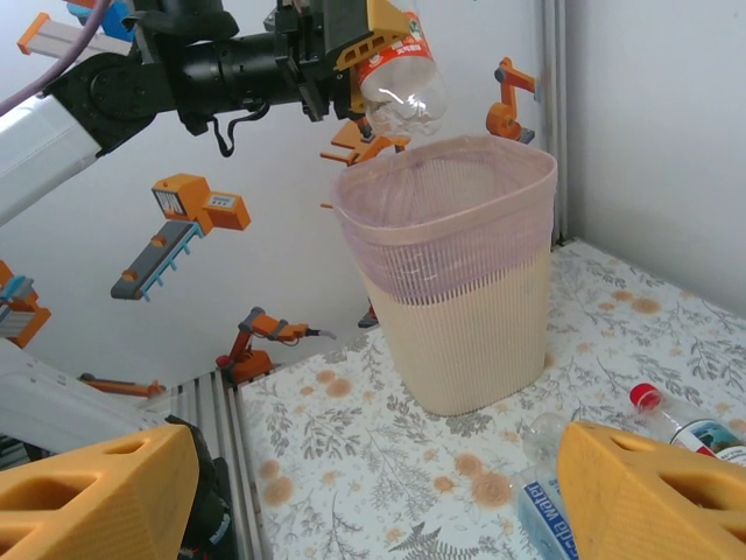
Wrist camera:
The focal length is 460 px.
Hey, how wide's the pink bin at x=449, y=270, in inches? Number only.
8.6
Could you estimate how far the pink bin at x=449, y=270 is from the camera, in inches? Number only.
18.5
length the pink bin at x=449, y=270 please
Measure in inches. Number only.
14.4
